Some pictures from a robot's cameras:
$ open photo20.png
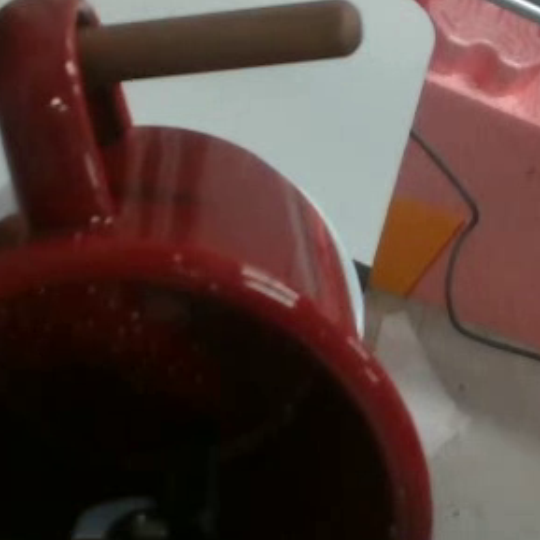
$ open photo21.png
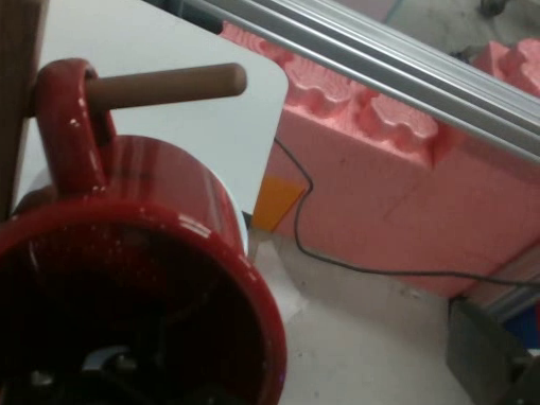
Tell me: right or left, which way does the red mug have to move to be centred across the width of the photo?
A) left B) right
B) right

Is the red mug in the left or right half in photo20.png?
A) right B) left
B) left

